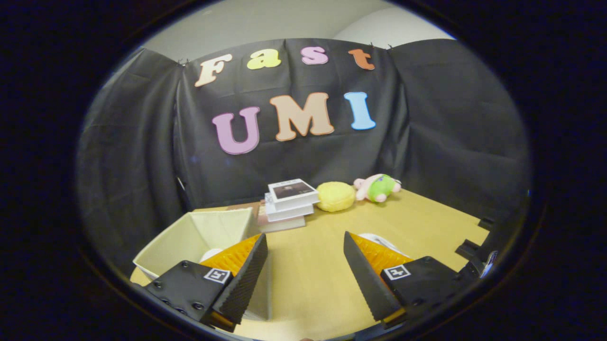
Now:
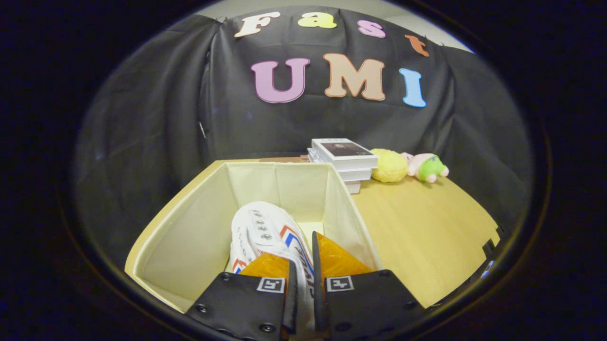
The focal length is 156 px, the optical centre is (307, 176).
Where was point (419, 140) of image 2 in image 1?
[375, 161]
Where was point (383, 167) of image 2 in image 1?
[325, 200]
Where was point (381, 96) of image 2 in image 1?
[330, 129]
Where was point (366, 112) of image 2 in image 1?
[319, 147]
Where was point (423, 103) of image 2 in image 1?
[372, 123]
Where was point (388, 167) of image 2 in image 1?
[329, 199]
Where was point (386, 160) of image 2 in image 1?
[327, 193]
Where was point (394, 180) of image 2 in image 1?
[341, 208]
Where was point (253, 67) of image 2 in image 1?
[214, 120]
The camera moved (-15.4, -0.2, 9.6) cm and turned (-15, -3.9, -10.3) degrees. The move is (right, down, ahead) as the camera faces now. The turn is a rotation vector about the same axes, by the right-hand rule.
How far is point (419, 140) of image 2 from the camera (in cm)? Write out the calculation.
Same point in image 1: (375, 161)
Lens distortion: too large to triangulate
Depth ~ 83.0 cm
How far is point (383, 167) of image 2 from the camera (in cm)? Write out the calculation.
Same point in image 1: (325, 200)
Lens distortion: too large to triangulate
Depth ~ 50.7 cm
